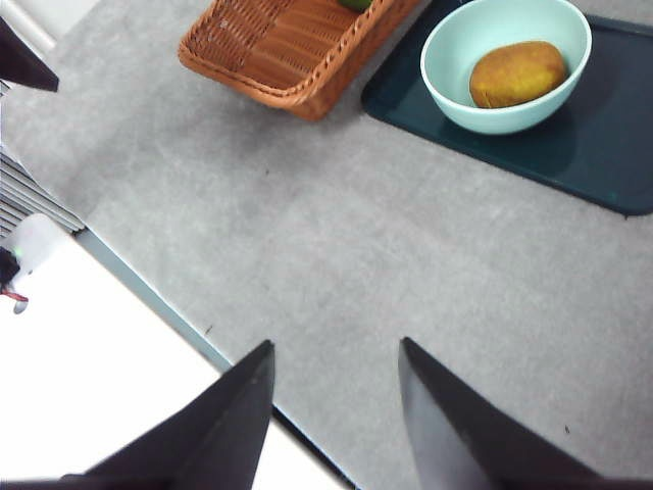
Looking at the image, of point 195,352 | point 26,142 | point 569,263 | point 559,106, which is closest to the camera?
point 569,263

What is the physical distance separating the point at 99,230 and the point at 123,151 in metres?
0.103

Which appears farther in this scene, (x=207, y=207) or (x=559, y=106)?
(x=207, y=207)

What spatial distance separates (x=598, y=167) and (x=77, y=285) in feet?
1.570

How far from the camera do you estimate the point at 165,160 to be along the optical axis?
1.654ft

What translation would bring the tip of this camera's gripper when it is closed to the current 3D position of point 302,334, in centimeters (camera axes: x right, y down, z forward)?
(-2.6, 4.2, 23.8)

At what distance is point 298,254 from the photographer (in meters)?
0.395

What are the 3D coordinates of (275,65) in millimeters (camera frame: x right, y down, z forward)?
(-64, -194, 502)

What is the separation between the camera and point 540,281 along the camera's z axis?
321mm

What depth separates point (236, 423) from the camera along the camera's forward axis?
8.8 cm

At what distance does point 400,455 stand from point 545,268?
6.34 inches

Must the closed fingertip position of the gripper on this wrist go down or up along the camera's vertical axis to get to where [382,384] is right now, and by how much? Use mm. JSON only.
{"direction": "down", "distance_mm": 70}

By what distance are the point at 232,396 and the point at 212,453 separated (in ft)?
0.044

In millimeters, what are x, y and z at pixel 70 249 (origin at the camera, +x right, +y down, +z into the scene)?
(-279, 6, 490)

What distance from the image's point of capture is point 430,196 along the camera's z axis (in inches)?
14.89

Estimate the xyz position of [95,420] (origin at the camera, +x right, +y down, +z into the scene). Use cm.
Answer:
(-20.1, 14.8, 38.8)

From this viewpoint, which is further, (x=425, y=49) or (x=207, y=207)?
(x=207, y=207)

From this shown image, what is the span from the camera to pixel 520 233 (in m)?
0.340

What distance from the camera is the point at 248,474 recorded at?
3.87 inches

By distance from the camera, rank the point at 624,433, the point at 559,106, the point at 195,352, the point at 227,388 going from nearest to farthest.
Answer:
the point at 227,388
the point at 624,433
the point at 559,106
the point at 195,352

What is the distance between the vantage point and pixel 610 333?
0.962 ft

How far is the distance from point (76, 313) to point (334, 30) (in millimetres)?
390

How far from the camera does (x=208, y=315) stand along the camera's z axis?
0.398 metres

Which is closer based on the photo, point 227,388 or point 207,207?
point 227,388

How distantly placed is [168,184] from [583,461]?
430 mm

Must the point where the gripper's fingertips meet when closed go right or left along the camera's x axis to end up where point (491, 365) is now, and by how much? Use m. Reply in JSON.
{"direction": "right", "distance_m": 0.103}

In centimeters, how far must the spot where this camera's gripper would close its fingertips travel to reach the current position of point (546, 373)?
22.4
